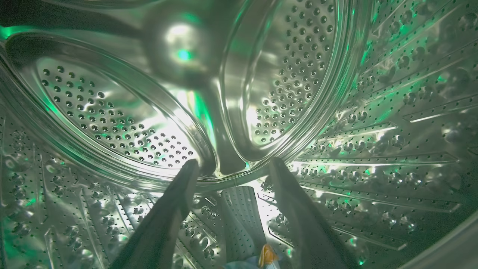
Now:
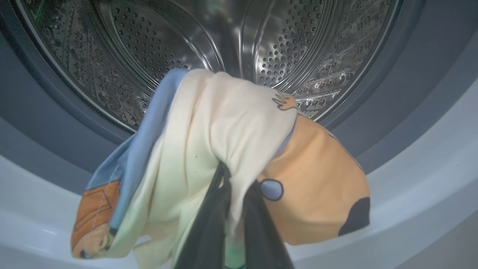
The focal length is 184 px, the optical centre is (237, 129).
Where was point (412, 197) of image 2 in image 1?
out of view
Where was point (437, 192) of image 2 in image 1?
out of view
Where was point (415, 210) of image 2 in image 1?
out of view
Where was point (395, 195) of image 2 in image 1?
out of view
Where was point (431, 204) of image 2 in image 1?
out of view
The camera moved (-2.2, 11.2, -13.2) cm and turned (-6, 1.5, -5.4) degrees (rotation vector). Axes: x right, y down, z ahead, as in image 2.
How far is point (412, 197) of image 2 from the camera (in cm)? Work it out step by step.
In image 1: out of view, so can't triangulate
Estimated depth ≈ 15.8 cm
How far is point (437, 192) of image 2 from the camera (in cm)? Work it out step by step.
In image 1: out of view, so can't triangulate
Estimated depth ≈ 15.0 cm
